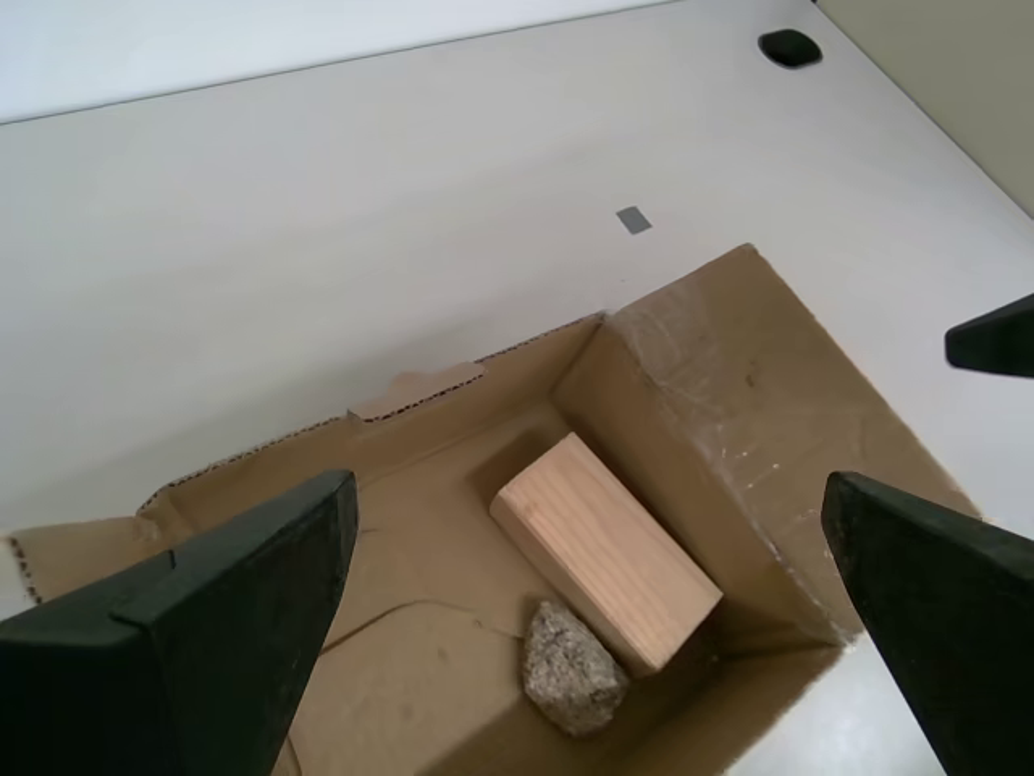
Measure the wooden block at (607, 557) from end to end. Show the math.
Actual span ≈ 12.3 cm
Opposite edges: (526, 469), (684, 640)
Span in pixels = √((684 - 526)² + (640 - 469)²) = 233 px
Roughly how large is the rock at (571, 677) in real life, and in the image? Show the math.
Actual span ≈ 6.1 cm
Opposite edges: (529, 628), (609, 722)
Span in pixels = √((609 - 529)² + (722 - 628)²) = 123 px
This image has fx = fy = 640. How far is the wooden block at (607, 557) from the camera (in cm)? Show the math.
Distance = focal length × actual span / span in pixels = 640 × 12.3 / 233 = 33.8 cm
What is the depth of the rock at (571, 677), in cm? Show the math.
Distance = focal length × actual span / span in pixels = 640 × 6.1 / 123 = 31.7 cm
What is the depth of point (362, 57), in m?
0.539
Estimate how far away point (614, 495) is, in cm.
36.1
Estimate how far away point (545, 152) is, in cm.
54.3
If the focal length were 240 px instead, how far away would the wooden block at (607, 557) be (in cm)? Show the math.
Distance = focal length × actual span / span in pixels = 240 × 12.3 / 233 = 12.7 cm
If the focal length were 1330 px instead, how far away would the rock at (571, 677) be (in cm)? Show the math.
Distance = focal length × actual span / span in pixels = 1330 × 6.1 / 123 = 66.0 cm
